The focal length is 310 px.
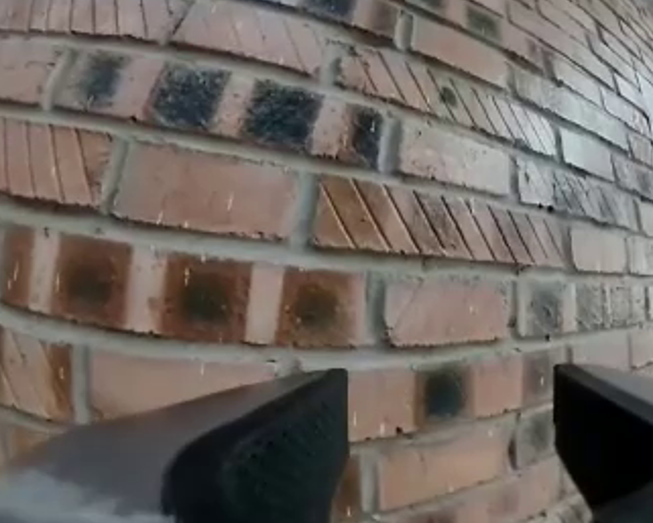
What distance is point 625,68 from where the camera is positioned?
0.300 metres

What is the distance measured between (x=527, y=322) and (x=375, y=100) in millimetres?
222

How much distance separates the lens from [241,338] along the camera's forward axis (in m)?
0.189

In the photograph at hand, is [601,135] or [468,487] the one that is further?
[601,135]

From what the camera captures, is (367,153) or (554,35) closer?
(367,153)

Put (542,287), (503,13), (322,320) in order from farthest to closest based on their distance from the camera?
(503,13) → (542,287) → (322,320)

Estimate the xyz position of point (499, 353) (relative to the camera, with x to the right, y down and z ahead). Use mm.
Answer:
(128, 77, 213)

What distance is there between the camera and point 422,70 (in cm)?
22.4

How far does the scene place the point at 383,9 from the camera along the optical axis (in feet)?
0.730

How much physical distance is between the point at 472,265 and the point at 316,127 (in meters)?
0.153

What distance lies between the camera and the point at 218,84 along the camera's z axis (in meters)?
0.197

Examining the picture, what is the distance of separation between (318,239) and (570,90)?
35.9cm

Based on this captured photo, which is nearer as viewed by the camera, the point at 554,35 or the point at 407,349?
the point at 407,349

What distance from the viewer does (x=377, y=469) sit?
19.2cm

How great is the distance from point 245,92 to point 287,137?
1.73 inches

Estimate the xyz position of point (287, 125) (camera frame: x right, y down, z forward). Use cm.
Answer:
(-3.0, -8.9, 20.3)

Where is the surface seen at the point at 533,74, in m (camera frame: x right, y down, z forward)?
(0.218, -0.212, 0.249)

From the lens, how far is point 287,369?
0.191 metres

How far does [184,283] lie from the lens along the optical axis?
18.7 cm

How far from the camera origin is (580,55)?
0.273 meters

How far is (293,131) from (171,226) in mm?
96

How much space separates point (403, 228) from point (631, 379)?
0.554ft

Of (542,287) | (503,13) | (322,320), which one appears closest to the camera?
(322,320)
